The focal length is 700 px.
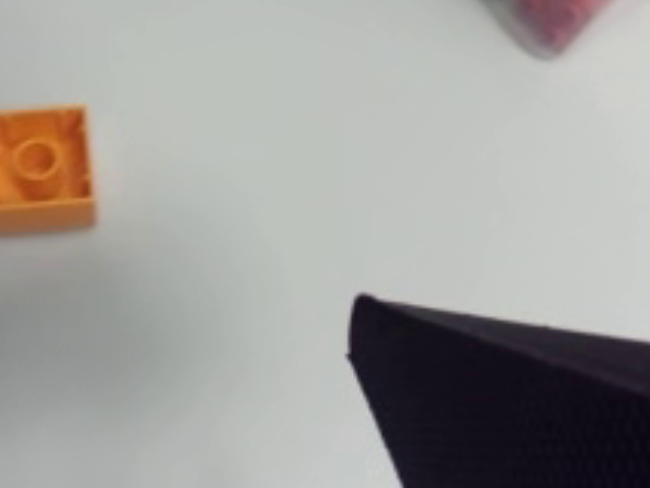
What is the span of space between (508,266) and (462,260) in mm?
18

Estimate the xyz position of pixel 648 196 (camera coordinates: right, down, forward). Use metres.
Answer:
(0.138, -0.014, 0.271)

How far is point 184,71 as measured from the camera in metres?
0.230

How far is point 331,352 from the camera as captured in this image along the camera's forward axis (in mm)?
209

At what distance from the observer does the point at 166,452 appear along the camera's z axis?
0.184 m

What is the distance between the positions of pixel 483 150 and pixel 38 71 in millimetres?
162

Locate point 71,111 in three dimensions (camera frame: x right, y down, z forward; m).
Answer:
(-0.073, -0.038, 0.188)

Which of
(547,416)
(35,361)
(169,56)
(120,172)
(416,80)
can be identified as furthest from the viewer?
(416,80)

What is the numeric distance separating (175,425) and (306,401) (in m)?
0.039

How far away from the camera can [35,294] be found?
188mm

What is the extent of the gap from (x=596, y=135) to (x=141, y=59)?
0.186 metres

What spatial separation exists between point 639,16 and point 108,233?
27.9 centimetres

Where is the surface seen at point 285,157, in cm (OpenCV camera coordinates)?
(-1.3, -2.9, 22.9)

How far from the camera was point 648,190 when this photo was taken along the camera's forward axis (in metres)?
0.272

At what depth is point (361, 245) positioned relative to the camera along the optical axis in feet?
0.738

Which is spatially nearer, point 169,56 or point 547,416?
point 547,416

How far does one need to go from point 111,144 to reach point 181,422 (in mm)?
91

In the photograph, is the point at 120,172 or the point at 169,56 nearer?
the point at 120,172

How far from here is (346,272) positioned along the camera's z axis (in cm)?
22.0

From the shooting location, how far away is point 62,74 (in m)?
0.216

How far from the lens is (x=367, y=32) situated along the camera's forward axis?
0.259 meters

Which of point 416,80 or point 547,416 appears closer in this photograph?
point 547,416

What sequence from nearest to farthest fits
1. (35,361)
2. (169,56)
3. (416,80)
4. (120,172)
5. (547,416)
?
(547,416)
(35,361)
(120,172)
(169,56)
(416,80)
